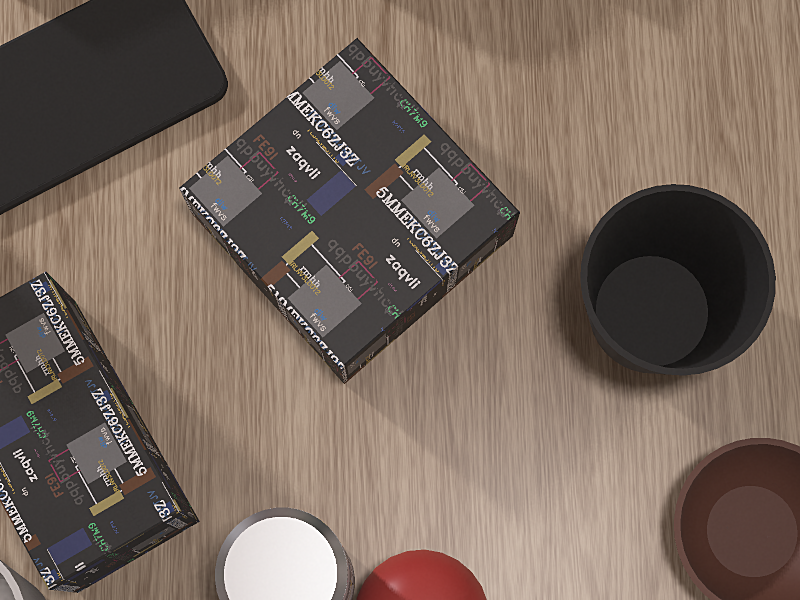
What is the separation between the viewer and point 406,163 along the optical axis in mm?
774

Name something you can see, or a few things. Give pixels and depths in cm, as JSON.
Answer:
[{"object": "cup", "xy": [677, 281], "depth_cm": 81.0}]

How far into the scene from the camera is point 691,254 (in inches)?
31.33

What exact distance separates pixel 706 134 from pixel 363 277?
19.8 cm

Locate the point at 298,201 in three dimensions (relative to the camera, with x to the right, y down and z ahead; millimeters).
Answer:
(-48, -46, 770)

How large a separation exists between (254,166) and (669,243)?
20.3 centimetres

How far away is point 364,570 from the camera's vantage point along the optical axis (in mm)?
786

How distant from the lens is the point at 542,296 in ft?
2.664

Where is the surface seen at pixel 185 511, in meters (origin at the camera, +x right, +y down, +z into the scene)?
(-0.097, 0.095, 0.741)

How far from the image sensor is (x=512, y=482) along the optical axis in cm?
79.4

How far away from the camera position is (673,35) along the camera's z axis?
83.9 centimetres

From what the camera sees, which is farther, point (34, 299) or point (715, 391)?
point (715, 391)

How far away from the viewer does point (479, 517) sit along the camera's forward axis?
0.791m

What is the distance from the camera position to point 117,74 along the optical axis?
32.48 inches

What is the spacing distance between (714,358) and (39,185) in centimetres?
33.9

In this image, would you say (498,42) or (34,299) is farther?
(498,42)

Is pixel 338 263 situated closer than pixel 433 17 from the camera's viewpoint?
Yes
